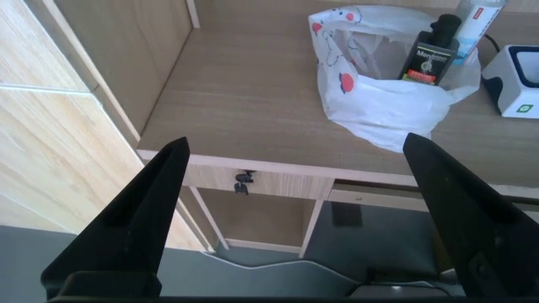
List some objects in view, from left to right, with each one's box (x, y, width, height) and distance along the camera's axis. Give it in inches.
- white plastic bag: [309, 6, 172, 146], 20.6 in
- white electronic device: [482, 45, 57, 74], 17.2 in

